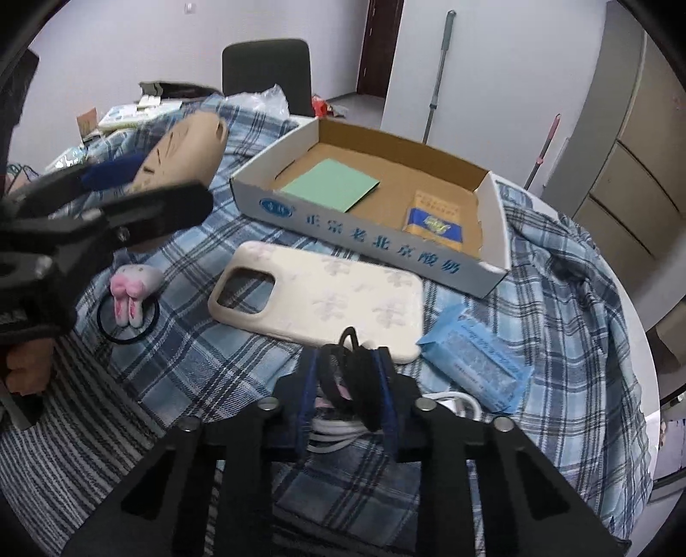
<question>the depth at the cream phone case seen at [325, 296]?
(A) 17.6cm
(B) 4.9cm
(C) 33.4cm
(D) 9.3cm</question>
<answer>(A) 17.6cm</answer>
<question>please estimate depth for the open cardboard box seen at [364, 240]
(A) 9.9cm
(B) 7.0cm
(C) 19.9cm
(D) 14.0cm</question>
<answer>(C) 19.9cm</answer>
<question>is the spot at pixel [226, 310] more distant from the lens than the blue tissue pack seen at [476, 356]
(A) Yes
(B) No</question>
<answer>(A) Yes</answer>
<question>Give me the depth of the plaid shirt seen at [557, 300].
(A) 44.5cm
(B) 21.5cm
(C) 191.0cm
(D) 92.2cm</question>
<answer>(B) 21.5cm</answer>
<question>Of the two, the yellow-blue packet seen at [433, 219] and the disc seen at [184, 150], which is closest to the camera?
(A) the disc
(B) the yellow-blue packet</question>
<answer>(A) the disc</answer>
<question>What is the direct line distance between the disc seen at [184, 150] and the yellow-blue packet seen at [433, 219]?
(A) 20.5cm
(B) 3.5cm
(C) 6.3cm
(D) 11.3cm</question>
<answer>(A) 20.5cm</answer>
<question>The spot at pixel [363, 152] is it farther from camera than the spot at pixel [203, 342]?
(A) Yes
(B) No</question>
<answer>(A) Yes</answer>
<question>How far away from the viewer does the spot at pixel [296, 267] sit?
(A) 32.8cm
(B) 18.8cm</question>
<answer>(B) 18.8cm</answer>
